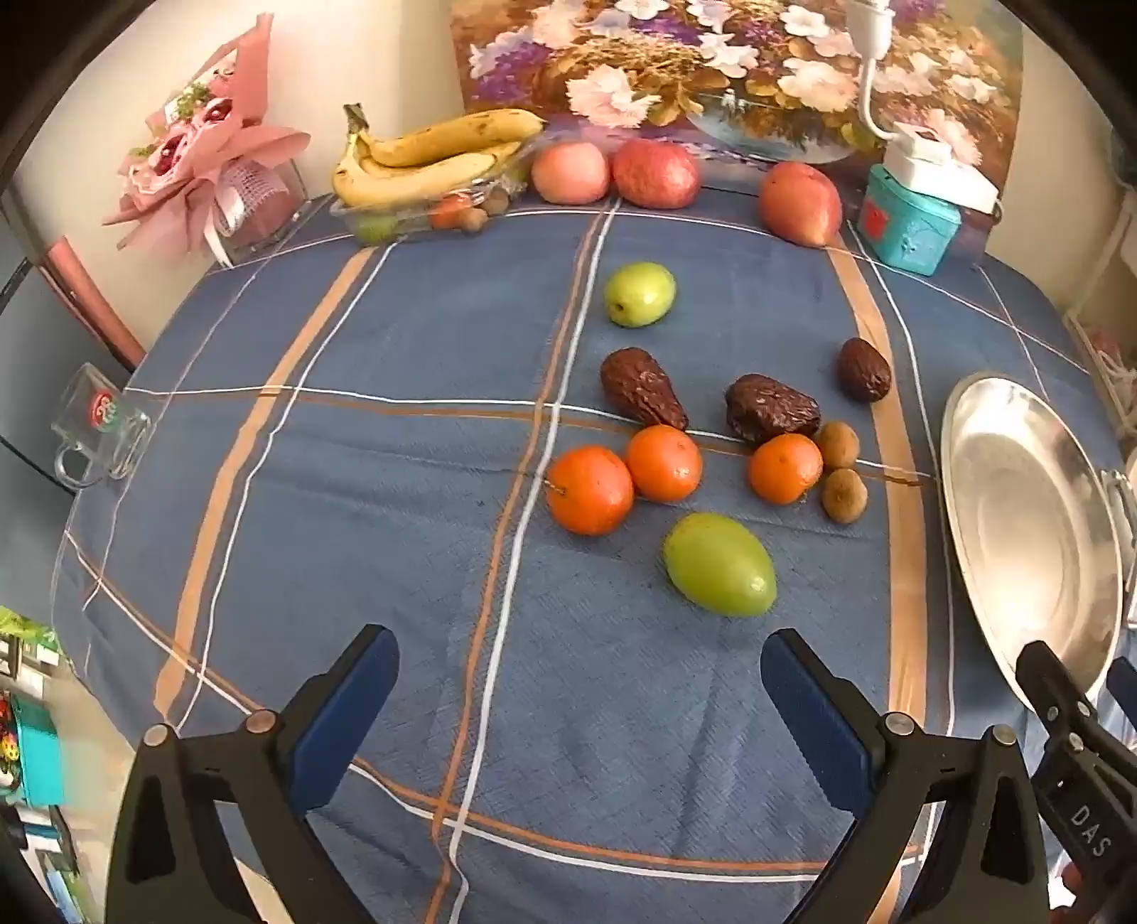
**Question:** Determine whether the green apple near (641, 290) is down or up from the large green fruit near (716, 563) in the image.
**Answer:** up

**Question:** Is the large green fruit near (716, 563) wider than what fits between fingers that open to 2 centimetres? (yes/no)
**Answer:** yes

